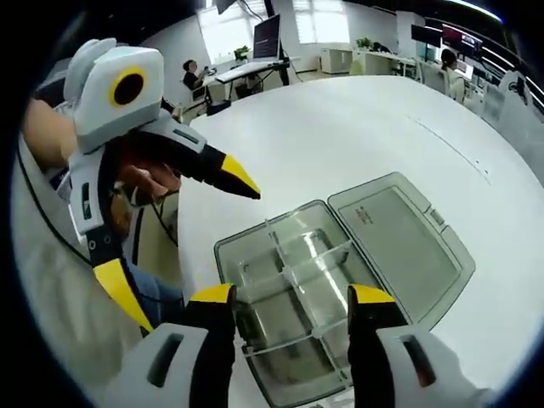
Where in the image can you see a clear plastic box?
(255,280)

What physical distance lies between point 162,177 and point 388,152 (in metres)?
0.338

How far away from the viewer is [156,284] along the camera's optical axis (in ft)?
0.825

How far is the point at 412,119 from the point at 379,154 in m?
0.237

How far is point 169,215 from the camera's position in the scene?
1344 millimetres

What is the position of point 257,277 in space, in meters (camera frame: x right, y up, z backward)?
(-0.029, -0.078, -0.183)

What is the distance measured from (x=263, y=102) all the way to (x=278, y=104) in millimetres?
81

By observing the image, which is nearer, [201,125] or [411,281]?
[411,281]

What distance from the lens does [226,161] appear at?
5.84 inches

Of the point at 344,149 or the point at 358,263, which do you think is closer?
the point at 358,263

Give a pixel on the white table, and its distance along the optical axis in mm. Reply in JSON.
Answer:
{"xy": [340, 136], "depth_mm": 323}

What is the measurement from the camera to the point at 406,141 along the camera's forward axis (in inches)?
11.36

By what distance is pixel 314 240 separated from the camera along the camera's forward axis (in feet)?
0.652

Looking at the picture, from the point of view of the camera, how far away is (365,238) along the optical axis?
0.166m

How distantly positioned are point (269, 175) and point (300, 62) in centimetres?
493.5

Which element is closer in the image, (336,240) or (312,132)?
(336,240)

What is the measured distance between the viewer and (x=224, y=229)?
230 mm

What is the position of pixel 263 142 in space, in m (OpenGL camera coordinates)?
(-0.044, 0.131, -0.351)

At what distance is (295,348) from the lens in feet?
0.425
